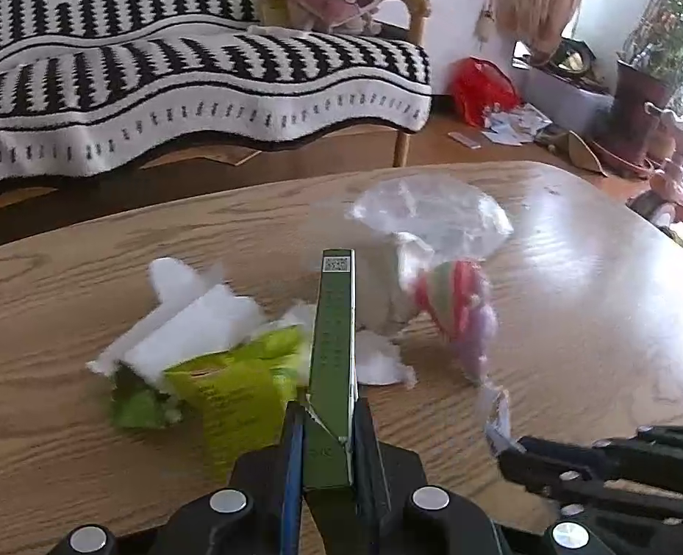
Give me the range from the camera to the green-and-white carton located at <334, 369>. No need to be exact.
around 120 mm
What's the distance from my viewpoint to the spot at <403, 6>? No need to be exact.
around 1169 mm
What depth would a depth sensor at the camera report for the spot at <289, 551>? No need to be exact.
around 66 mm
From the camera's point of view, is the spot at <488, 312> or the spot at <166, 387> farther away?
the spot at <488, 312>
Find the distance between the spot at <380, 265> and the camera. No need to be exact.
around 268 mm
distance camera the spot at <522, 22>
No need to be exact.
around 2011 mm
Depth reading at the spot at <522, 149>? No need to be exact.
around 2060 mm
